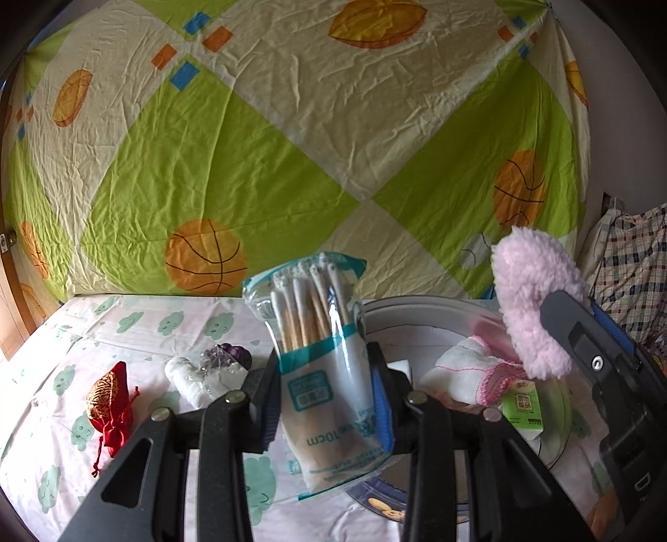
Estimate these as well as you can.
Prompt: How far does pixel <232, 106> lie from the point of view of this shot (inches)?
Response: 10.2 in

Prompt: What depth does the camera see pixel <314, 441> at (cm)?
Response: 9.0 cm

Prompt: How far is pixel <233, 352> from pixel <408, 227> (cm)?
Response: 31.2 cm

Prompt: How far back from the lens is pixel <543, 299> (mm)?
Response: 79 mm

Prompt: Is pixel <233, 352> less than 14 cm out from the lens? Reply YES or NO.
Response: NO

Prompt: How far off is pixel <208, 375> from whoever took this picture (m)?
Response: 0.221 m

